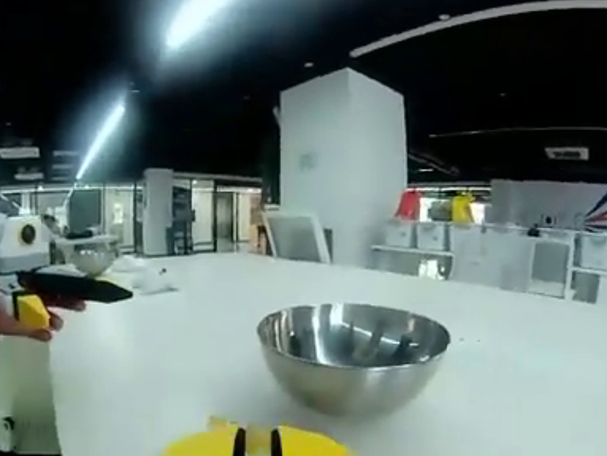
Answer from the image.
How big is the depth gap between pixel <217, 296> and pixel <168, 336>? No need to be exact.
1 foot.
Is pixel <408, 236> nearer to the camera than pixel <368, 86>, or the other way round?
Pixel <408, 236>.
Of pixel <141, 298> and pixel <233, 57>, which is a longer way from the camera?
Pixel <233, 57>.
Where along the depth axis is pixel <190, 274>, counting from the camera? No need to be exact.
4 feet.
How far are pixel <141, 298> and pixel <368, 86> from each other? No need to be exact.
11 feet.
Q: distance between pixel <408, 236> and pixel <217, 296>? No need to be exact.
8 feet.
